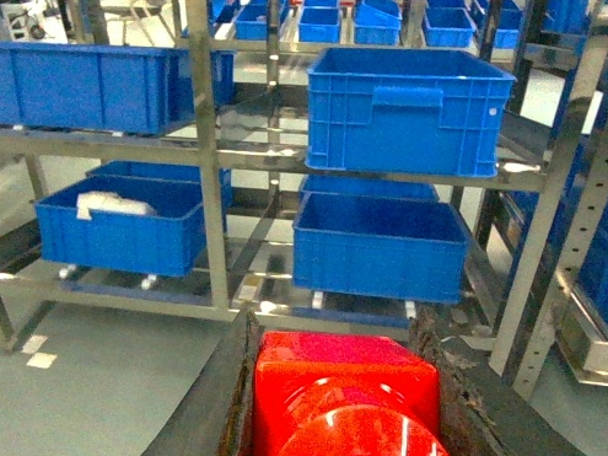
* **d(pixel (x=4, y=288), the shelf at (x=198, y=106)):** 0.773 m
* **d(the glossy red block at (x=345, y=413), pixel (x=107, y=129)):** 1.082 m
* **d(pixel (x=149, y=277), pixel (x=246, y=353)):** 1.279 m
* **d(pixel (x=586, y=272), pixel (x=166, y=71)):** 1.050 m
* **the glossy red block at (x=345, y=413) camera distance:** 0.070 m
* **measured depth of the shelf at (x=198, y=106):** 0.919 m
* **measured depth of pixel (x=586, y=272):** 1.168 m
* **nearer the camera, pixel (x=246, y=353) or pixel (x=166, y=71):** pixel (x=246, y=353)
